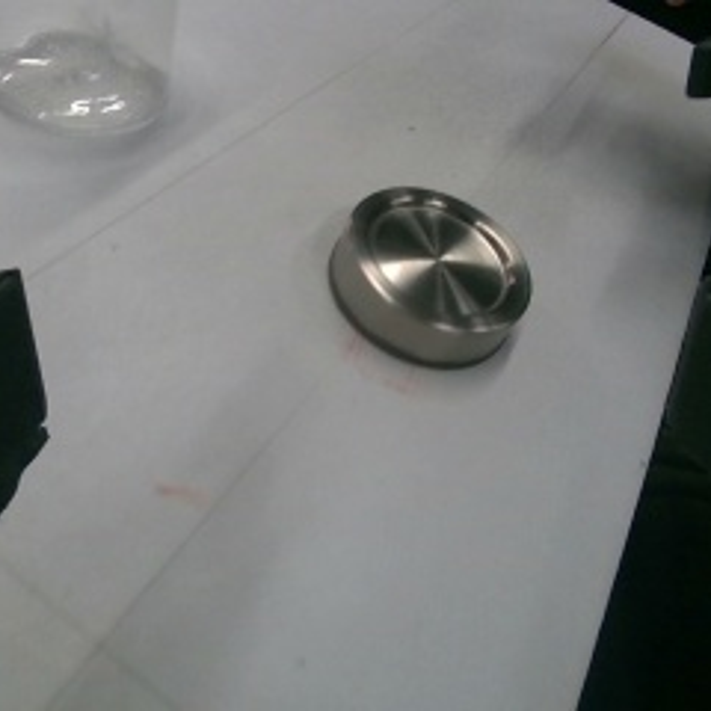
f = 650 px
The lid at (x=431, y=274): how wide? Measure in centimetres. 6.7 centimetres
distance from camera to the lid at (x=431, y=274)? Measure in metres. 0.227 metres
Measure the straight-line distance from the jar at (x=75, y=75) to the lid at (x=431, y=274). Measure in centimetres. 17.2 centimetres
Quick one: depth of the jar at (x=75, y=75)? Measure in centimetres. 26.9 centimetres
